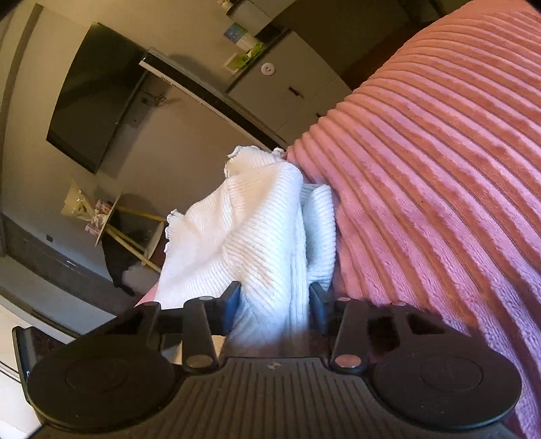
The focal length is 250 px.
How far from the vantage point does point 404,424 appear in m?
0.04

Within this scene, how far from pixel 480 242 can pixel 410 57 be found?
7.23 inches

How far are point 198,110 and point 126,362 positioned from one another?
1640 mm

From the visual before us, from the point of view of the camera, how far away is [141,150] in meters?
1.55

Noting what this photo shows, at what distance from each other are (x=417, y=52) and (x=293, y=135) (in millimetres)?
1006

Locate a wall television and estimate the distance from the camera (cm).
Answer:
[91,98], 112.9 cm

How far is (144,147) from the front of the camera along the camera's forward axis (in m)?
1.54

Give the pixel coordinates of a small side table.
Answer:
(109,220)

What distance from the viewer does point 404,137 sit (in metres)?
0.14

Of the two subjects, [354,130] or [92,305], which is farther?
[92,305]

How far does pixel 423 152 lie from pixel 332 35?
1445 mm

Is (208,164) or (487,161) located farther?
(208,164)

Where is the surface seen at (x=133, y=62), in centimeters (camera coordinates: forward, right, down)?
(105.2, -82.7, -96.8)

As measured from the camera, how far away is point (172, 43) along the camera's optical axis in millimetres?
1020

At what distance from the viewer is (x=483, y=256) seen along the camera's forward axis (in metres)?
0.08

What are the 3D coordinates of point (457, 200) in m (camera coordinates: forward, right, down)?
(0.098, 0.087, -0.014)

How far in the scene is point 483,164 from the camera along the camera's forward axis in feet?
0.30

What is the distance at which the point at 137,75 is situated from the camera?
111.7 centimetres

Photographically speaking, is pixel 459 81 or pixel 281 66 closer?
pixel 459 81

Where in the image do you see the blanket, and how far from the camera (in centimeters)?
[439,176], 11.1 centimeters
